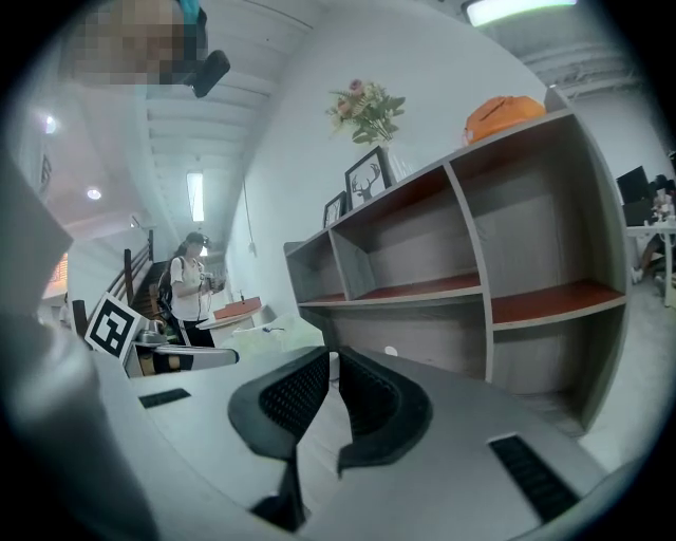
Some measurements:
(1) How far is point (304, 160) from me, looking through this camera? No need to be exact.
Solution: around 27 in
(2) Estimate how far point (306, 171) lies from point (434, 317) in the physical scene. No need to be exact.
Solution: around 31 in
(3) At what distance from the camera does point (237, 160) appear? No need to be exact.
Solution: around 64 in
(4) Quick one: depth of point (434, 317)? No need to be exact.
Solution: around 15 in
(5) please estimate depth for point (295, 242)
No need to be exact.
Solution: around 28 in
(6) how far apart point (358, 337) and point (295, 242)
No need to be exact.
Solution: around 20 in
